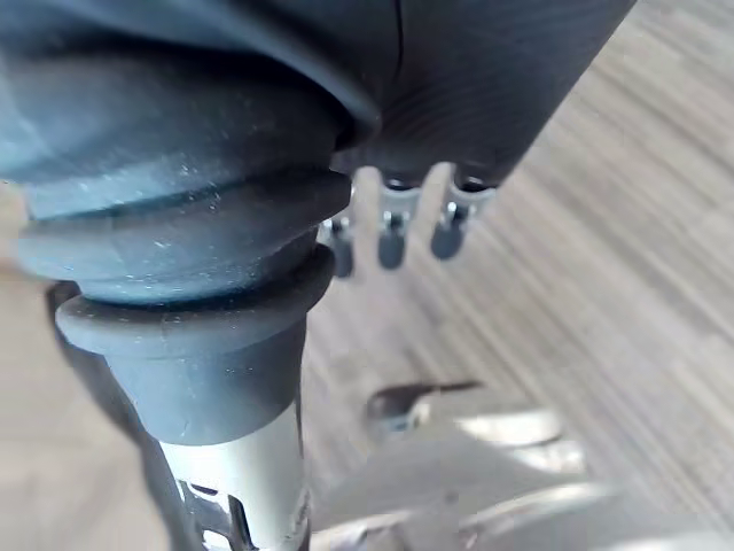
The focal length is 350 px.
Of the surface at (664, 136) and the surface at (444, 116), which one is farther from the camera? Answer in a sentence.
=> Looking at the surface at (444, 116) and the surface at (664, 136), the one further back is the surface at (664, 136).
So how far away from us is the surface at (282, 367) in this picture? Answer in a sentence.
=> The z-distance from the camera to the surface at (282, 367) is 81 mm.
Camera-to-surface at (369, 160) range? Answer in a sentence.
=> The image puts the surface at (369, 160) at a depth of 99 mm.
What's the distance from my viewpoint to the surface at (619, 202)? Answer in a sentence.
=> The surface at (619, 202) has a depth from the camera of 576 mm.
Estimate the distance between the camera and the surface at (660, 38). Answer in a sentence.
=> In this image, the depth of the surface at (660, 38) is roughly 663 mm.
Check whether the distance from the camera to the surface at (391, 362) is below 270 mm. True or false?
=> false
